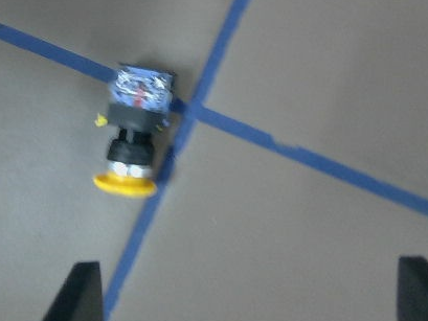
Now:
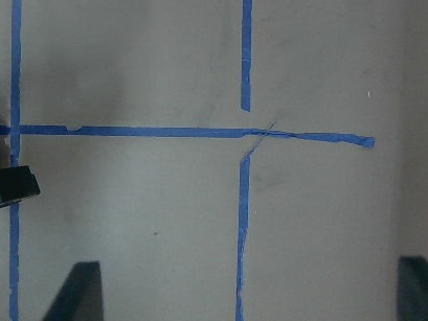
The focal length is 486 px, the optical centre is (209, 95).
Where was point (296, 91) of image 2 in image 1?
out of view
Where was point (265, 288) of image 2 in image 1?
out of view
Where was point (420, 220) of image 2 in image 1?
out of view
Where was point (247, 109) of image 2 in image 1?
out of view
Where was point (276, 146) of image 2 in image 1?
out of view
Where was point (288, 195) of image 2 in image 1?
out of view
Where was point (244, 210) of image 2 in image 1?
out of view
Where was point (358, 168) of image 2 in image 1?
out of view
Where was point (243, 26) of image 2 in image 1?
out of view
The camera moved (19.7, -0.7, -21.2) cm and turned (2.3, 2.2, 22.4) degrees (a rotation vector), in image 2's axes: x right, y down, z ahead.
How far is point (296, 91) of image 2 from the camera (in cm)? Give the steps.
Same point in image 1: out of view, so can't triangulate
Depth ≈ 50.7 cm
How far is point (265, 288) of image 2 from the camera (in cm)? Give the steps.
Same point in image 1: out of view, so can't triangulate
Depth ≈ 51.4 cm
